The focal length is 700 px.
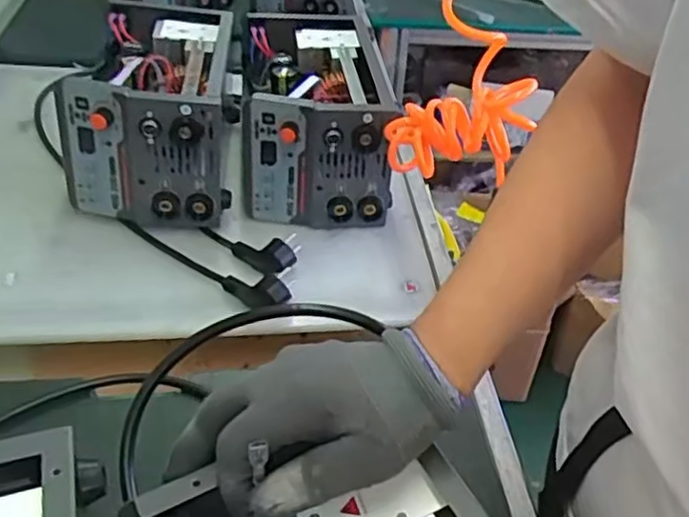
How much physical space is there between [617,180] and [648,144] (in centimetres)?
8.2

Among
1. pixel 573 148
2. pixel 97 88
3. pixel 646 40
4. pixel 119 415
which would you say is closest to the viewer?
pixel 646 40

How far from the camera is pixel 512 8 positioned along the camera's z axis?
57.01 inches

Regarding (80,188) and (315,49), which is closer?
(80,188)

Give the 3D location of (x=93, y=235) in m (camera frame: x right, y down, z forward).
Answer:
(-0.272, -0.025, 0.799)

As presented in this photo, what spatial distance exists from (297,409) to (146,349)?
1.287ft

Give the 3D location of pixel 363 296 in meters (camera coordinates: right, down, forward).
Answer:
(0.021, 0.040, 0.748)

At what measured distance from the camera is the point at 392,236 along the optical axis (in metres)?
0.830

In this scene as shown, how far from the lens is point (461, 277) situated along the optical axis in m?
0.386

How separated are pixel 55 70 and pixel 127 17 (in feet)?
0.829

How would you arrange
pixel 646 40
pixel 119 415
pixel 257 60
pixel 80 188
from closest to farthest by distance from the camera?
pixel 646 40 < pixel 119 415 < pixel 80 188 < pixel 257 60

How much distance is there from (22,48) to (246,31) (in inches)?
16.49

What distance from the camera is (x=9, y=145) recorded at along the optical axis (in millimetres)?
947

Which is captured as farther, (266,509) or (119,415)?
(119,415)

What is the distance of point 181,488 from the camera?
38.0 cm

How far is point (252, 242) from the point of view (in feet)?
2.753

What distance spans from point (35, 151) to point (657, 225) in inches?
33.54

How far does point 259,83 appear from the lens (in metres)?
0.913

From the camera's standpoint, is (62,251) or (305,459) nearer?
(305,459)

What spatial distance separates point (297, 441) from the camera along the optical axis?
1.187 feet

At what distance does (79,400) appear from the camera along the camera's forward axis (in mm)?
613

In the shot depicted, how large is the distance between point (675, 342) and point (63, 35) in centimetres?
111.7

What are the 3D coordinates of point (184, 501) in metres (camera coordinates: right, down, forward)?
(-0.083, 0.127, 0.377)
